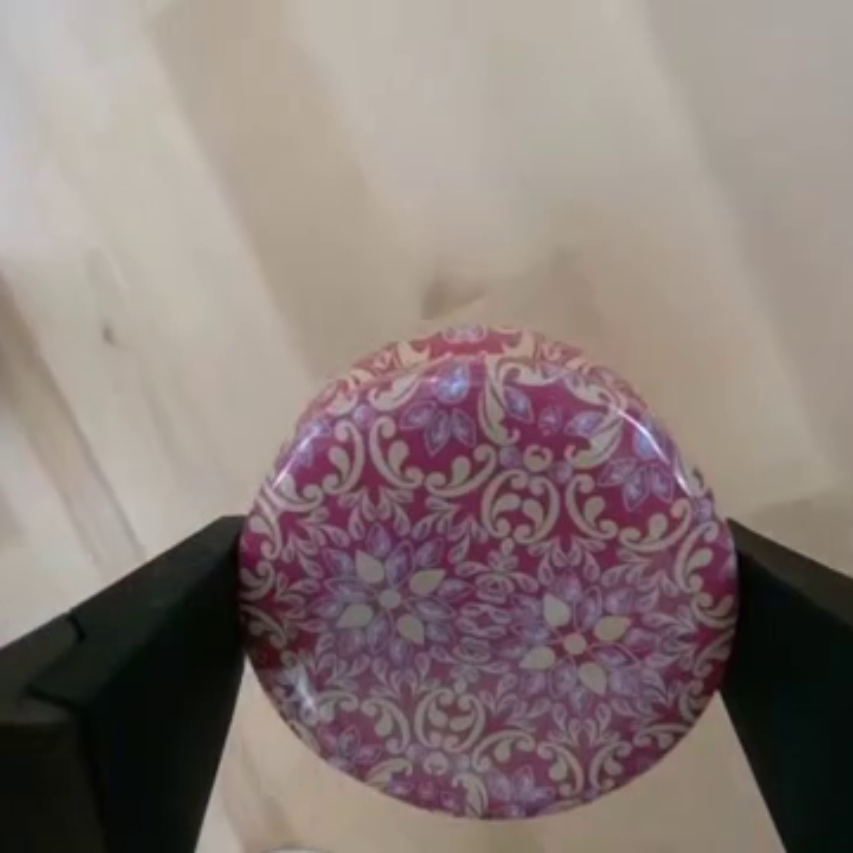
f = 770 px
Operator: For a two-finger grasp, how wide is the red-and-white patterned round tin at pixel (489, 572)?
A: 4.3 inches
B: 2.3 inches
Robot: B
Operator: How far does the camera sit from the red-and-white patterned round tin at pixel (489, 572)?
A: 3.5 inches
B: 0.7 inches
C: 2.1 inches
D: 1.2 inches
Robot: A
